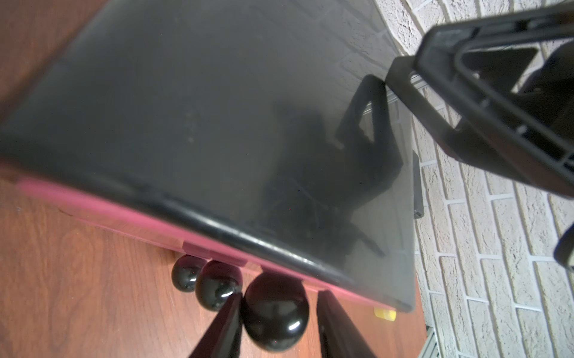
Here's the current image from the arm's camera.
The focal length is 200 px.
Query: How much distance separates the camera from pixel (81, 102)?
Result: around 4.1cm
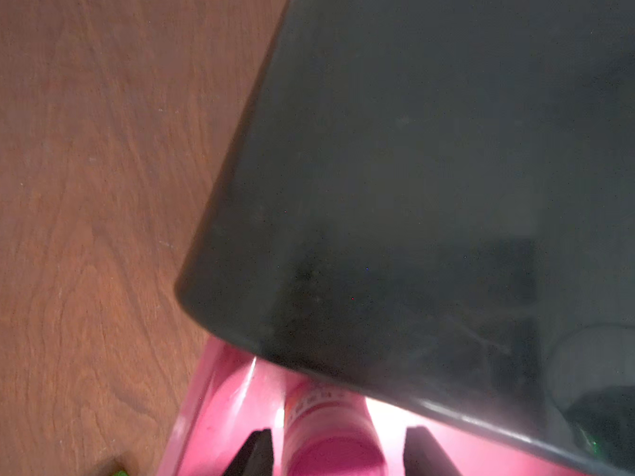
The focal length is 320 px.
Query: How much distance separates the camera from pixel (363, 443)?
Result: around 9.5cm
